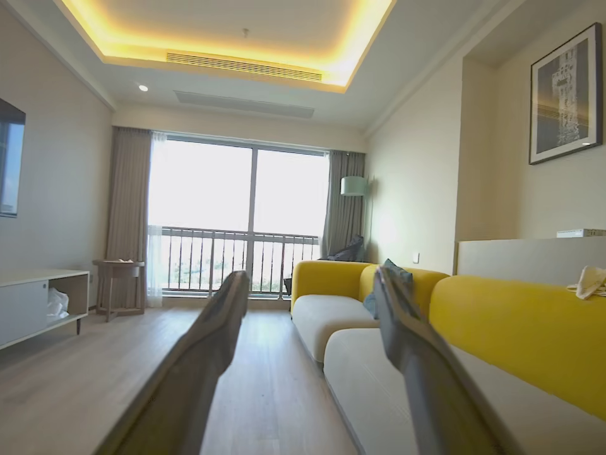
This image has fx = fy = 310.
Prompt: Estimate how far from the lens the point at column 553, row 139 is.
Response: Approx. 1.60 m

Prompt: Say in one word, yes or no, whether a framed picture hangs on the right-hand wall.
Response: Yes

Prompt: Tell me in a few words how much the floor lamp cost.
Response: Can't tell from the photo.

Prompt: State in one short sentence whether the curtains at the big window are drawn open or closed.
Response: The curtains are drawn open.

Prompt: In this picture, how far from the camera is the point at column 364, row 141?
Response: Approx. 3.64 m

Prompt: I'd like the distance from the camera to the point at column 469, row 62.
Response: Approx. 2.05 m

